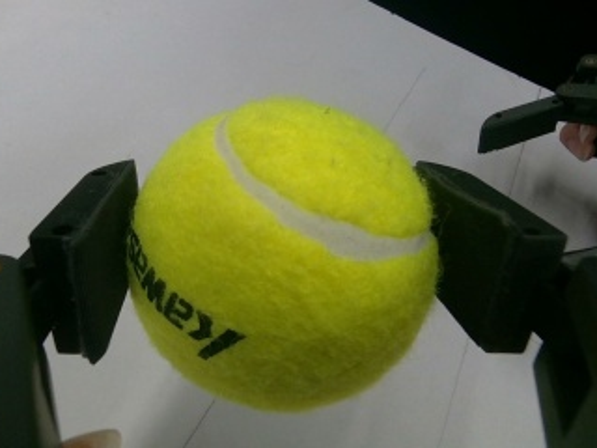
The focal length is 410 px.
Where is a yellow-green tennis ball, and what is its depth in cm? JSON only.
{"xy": [282, 247], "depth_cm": 6.9}
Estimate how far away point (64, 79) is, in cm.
24.7
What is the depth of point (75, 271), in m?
0.075
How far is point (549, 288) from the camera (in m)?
0.075
